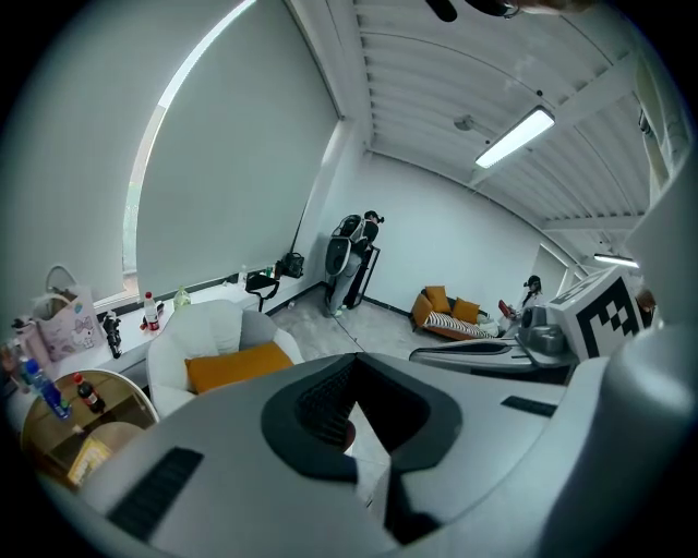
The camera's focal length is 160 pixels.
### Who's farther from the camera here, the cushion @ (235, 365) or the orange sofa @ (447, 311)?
orange sofa

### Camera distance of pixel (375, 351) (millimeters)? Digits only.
1727

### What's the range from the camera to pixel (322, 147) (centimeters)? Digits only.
168.4

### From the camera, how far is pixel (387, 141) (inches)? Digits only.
93.7

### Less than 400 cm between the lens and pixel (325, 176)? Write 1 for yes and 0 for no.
1

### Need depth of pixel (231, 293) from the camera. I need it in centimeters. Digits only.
112.5

